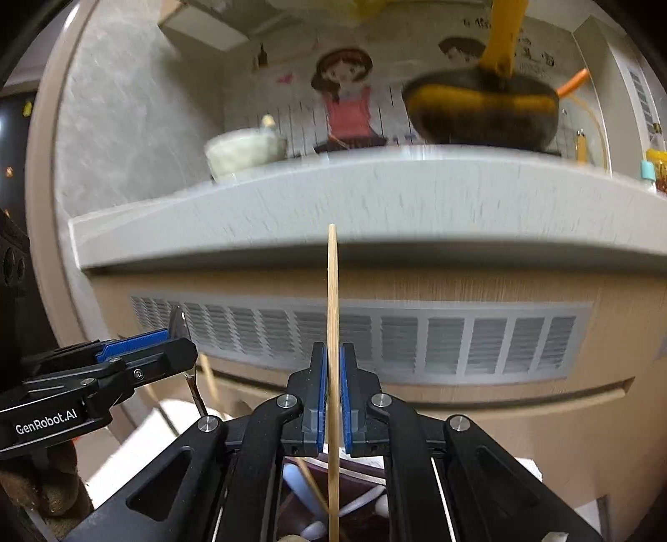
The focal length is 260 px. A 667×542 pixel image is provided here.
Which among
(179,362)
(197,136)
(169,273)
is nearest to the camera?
(179,362)

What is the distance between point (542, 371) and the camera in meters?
0.165

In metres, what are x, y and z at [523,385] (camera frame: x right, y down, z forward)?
(0.178, 0.096, 0.175)

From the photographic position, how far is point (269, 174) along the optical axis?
6.28 inches

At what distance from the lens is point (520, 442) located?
194mm

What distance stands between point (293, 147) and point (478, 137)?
1.878 ft

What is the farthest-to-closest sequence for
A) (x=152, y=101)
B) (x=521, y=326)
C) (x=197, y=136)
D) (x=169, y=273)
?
1. (x=197, y=136)
2. (x=152, y=101)
3. (x=169, y=273)
4. (x=521, y=326)

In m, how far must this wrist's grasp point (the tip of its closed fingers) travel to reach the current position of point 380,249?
0.084

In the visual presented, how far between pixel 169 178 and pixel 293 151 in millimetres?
377

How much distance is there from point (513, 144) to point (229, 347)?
45.7 cm

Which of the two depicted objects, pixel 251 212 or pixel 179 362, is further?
pixel 251 212

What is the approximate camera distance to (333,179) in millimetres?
148

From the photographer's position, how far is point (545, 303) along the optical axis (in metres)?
0.149

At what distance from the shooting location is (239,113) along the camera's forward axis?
70.2 cm

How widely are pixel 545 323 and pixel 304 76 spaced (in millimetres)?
846

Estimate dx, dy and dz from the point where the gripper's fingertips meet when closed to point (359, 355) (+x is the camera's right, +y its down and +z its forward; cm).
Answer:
(2.2, 2.6, 8.5)

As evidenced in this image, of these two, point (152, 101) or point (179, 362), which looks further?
point (152, 101)

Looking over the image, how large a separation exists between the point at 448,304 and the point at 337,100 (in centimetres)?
70.1

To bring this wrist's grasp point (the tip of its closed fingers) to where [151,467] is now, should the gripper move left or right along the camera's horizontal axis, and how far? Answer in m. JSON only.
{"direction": "left", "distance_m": 0.050}

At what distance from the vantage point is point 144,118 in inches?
16.76

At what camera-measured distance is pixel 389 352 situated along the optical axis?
20.4cm

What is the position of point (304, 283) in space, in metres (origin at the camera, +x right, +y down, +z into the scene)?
(-0.022, 0.001, 0.207)

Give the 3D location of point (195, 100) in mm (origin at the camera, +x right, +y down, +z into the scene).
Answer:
(-435, -577, 578)

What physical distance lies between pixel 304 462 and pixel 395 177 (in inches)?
8.74

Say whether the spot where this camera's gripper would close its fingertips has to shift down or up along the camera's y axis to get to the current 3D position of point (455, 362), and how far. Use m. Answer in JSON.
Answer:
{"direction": "down", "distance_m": 0.030}

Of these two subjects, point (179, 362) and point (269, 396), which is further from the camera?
point (269, 396)

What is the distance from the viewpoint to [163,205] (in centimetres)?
19.8
